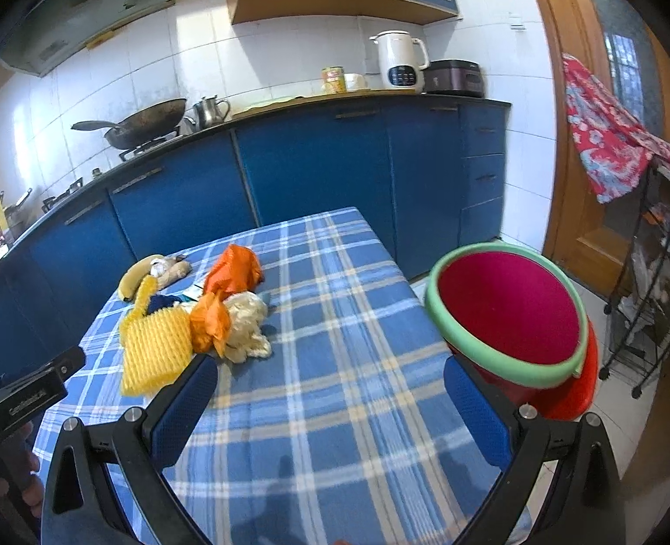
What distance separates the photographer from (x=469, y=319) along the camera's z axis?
44.1 centimetres

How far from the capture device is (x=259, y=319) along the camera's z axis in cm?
25.0

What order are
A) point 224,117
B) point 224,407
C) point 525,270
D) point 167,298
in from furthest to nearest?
point 224,117 → point 525,270 → point 167,298 → point 224,407

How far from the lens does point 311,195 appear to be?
774 millimetres

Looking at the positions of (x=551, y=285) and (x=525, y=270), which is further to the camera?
(x=525, y=270)

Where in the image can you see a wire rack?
(650,295)

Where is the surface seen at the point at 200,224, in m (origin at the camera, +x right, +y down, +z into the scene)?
(-0.370, -0.135, 0.665)

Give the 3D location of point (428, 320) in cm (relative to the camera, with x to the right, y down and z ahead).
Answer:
(9.3, 4.8, 25.5)

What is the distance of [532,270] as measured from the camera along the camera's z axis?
0.348 meters

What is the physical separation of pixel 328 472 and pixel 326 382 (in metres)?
0.080

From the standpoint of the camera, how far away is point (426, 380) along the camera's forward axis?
0.199m

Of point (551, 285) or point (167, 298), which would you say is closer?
point (167, 298)

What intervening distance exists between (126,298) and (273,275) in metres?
0.295

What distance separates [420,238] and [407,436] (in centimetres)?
97.5

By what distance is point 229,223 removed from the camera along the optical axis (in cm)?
70.3

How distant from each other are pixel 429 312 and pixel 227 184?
1.992ft

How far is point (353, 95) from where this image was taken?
0.665 meters

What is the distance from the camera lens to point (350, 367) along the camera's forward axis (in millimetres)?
226
